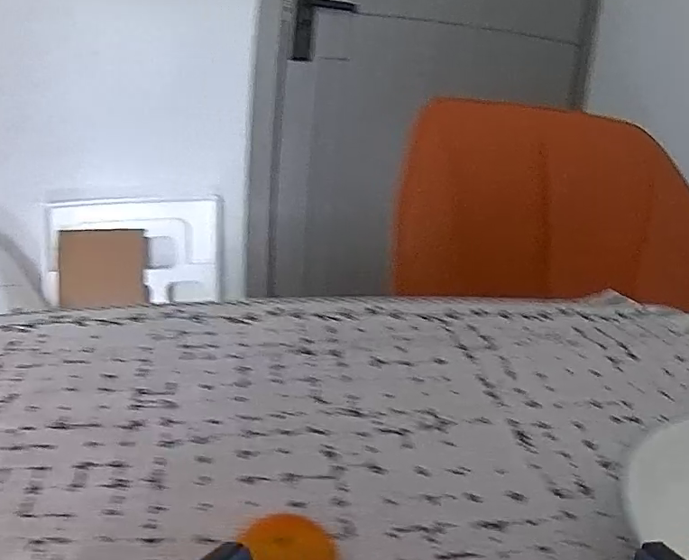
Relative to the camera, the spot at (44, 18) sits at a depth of 1.48 meters.
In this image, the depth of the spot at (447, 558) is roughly 0.27 meters.
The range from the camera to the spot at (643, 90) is 1.46 meters.
